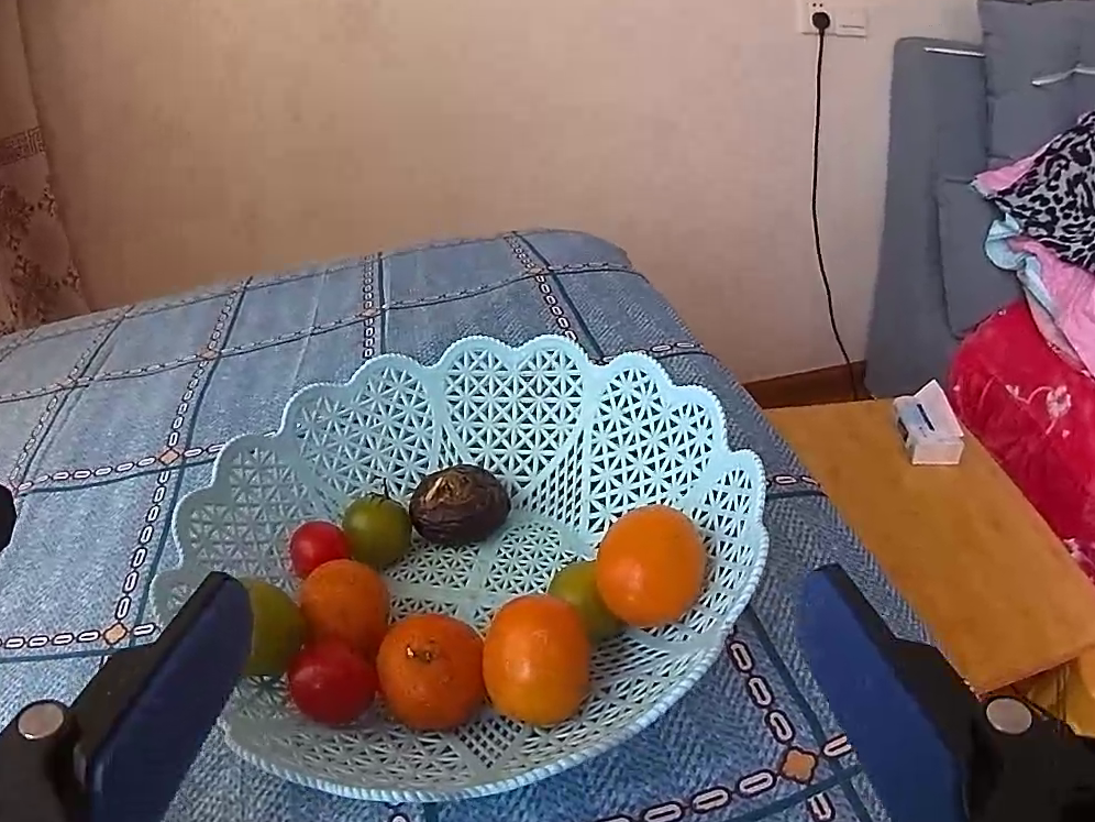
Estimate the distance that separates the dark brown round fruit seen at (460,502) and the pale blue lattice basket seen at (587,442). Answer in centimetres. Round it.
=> 6 cm
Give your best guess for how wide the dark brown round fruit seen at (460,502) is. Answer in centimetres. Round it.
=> 4 cm
